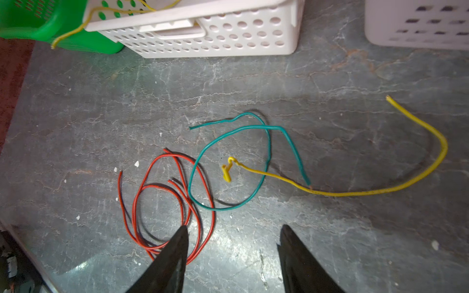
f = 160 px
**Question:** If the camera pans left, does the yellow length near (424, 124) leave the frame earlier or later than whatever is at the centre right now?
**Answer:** Earlier.

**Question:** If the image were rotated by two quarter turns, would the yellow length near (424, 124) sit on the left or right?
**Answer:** Left.

